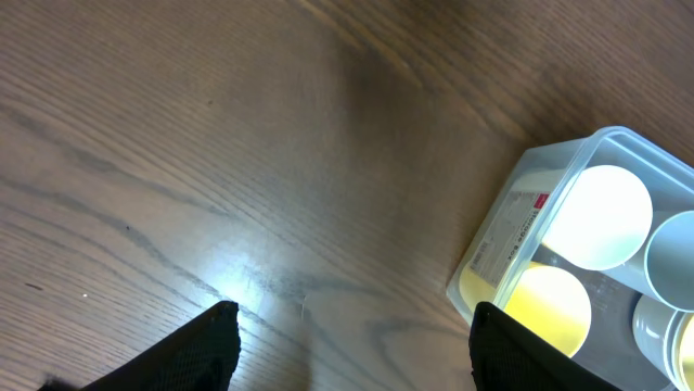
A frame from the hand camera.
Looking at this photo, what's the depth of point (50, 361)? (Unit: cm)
Roughly 30.1 cm from the viewpoint.
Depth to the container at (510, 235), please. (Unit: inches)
Its depth is about 10.5 in.
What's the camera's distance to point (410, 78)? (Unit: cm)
That's 31.2 cm.
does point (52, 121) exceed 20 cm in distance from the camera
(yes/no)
Yes
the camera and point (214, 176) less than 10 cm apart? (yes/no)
No
